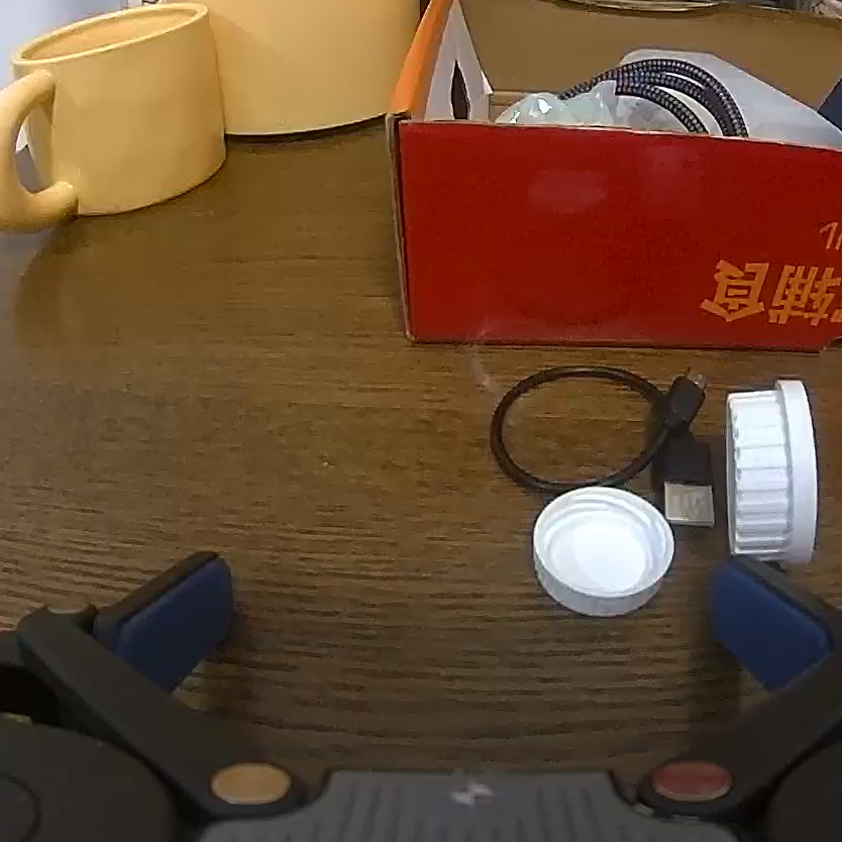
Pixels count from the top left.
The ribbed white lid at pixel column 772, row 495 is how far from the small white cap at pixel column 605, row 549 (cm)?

3.7cm

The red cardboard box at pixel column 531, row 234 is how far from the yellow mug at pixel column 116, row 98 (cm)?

19.7cm

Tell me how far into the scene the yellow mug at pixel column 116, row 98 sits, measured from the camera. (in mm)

274mm

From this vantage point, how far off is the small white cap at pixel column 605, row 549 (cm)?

15.5cm

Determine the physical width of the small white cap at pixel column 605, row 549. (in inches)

1.2in

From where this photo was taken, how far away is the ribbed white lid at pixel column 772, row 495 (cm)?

13.9cm

